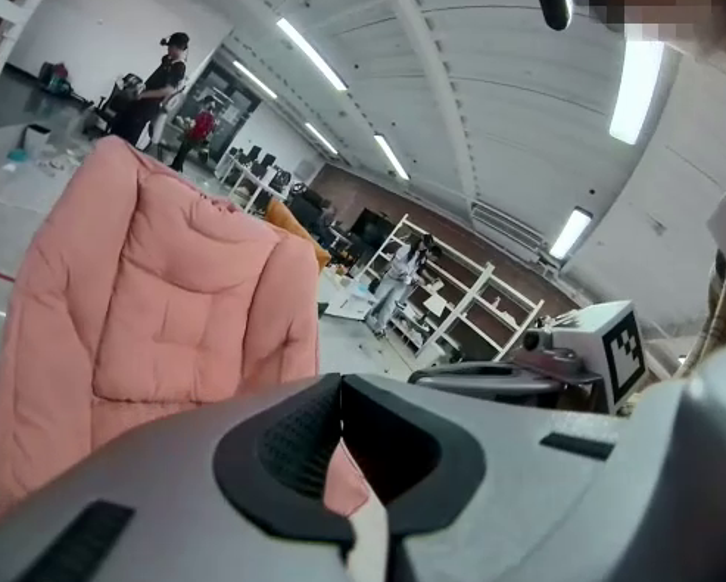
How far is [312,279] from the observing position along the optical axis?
63.8 cm

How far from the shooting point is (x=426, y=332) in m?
3.549

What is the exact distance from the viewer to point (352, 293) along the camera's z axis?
2705 mm

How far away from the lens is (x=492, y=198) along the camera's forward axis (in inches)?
129.09

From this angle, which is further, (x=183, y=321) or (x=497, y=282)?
(x=497, y=282)

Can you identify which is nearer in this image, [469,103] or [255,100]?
[469,103]

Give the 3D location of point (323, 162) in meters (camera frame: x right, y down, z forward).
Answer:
(-0.861, -2.885, 4.466)

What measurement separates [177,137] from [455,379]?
185.18 inches

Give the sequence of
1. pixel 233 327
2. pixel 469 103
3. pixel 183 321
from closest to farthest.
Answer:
pixel 183 321 → pixel 233 327 → pixel 469 103

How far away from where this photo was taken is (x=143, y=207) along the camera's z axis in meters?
0.301

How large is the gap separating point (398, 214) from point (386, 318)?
2689mm

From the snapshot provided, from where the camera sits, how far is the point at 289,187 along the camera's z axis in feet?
11.787

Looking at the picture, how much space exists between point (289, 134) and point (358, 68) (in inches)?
92.75

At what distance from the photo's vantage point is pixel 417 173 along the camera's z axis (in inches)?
164.60

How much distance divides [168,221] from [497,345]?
403.7cm

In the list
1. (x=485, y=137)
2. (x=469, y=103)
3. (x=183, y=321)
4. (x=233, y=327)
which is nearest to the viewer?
(x=183, y=321)

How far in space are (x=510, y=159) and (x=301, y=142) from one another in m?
3.959

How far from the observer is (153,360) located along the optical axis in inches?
13.95

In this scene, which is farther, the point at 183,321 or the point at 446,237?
the point at 446,237

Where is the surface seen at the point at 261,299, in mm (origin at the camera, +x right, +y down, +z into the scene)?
(-271, 27, 560)

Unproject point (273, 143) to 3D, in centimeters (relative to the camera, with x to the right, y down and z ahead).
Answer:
(-183.7, -307.0, 382.4)

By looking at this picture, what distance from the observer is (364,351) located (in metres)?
2.662

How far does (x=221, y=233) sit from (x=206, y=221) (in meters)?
0.043
